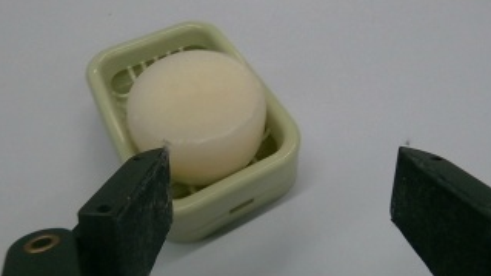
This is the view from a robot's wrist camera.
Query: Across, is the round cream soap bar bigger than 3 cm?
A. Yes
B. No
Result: A. Yes
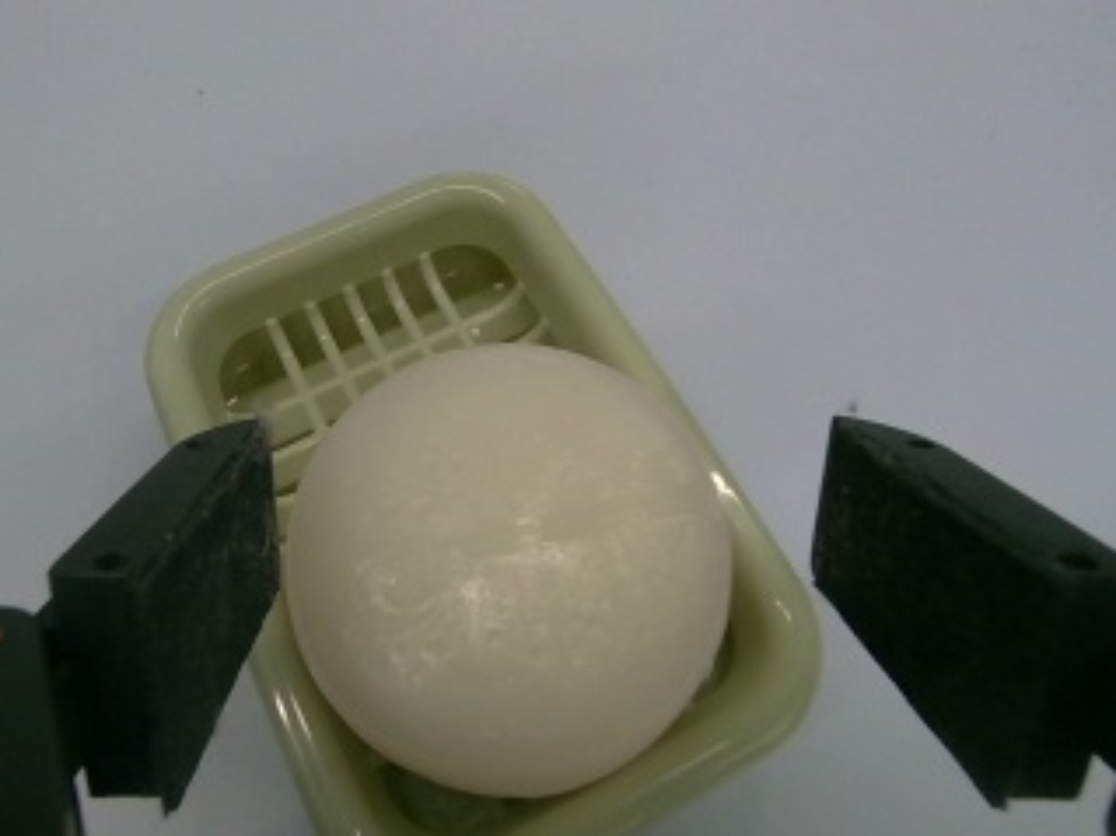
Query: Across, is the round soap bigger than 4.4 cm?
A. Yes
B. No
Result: A. Yes
